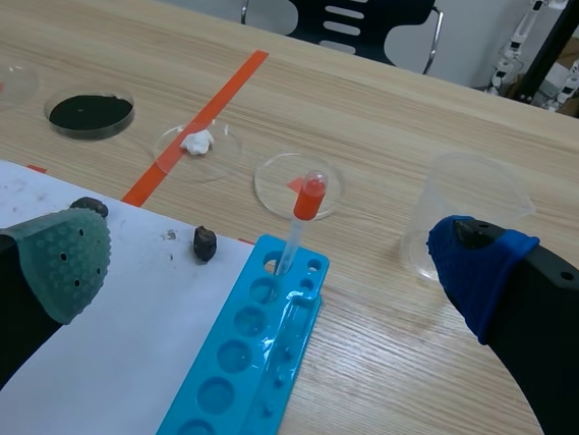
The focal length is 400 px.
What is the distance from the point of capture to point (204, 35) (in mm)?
580

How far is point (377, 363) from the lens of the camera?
0.296 m

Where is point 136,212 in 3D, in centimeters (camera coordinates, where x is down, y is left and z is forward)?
(-0.5, 13.6, 36.2)

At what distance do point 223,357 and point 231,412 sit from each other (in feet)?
0.101

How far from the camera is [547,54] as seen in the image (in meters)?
1.585

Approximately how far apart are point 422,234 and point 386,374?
112 mm

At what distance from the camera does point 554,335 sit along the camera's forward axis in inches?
2.83

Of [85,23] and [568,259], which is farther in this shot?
[85,23]

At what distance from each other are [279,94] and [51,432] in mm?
408

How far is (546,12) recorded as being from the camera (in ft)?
4.915

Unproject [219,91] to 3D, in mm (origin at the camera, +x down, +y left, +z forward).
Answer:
(-156, 86, 496)

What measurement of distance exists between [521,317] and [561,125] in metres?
0.575

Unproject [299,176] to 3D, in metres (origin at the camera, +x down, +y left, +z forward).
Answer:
(-0.042, -0.011, 0.413)

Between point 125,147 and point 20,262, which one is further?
point 125,147

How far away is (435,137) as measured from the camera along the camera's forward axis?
482 millimetres

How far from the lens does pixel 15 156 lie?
0.393 meters

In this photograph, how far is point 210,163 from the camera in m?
0.414

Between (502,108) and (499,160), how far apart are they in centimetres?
12.1

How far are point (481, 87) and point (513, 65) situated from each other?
0.189 m

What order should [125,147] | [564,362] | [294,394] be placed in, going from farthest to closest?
[125,147] > [294,394] > [564,362]

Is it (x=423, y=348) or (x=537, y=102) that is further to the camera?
(x=537, y=102)

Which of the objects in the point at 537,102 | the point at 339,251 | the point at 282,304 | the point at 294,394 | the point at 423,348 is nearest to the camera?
the point at 282,304

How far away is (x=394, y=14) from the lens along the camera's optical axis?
3.450 feet
